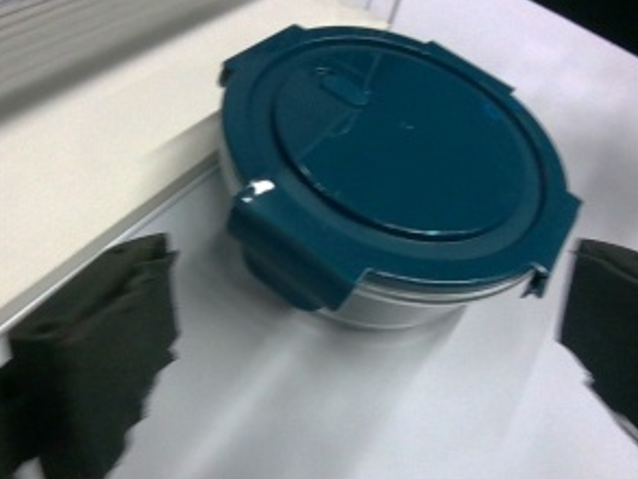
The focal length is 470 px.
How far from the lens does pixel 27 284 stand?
178 mm

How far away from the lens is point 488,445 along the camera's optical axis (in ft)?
0.640

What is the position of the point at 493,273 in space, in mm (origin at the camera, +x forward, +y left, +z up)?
(161, -60, -12)

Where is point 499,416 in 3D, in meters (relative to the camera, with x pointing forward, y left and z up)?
(0.204, -0.079, -0.078)

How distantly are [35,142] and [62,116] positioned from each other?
2.0 centimetres

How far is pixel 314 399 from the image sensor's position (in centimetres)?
19.0

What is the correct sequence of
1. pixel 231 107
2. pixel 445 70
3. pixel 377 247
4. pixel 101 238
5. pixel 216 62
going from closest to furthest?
1. pixel 377 247
2. pixel 231 107
3. pixel 101 238
4. pixel 445 70
5. pixel 216 62

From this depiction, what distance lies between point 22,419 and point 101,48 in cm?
24.8

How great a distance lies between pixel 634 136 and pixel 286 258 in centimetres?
33.7

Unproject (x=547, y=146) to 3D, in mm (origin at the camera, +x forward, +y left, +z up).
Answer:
(206, -101, 41)

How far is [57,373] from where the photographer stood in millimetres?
63

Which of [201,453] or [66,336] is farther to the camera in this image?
[201,453]

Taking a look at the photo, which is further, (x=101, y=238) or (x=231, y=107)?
(x=101, y=238)

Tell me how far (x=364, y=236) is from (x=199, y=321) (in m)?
0.085

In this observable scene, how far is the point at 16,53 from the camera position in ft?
0.802

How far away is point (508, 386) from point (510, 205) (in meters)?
0.088

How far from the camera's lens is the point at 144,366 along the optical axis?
81 millimetres

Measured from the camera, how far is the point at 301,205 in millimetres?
159

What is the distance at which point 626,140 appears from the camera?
353mm

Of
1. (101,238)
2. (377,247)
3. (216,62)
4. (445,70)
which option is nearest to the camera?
(377,247)

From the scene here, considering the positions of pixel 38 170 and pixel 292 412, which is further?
pixel 38 170

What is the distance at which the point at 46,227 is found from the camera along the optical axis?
19.3cm

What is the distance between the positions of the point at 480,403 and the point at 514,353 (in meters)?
0.035
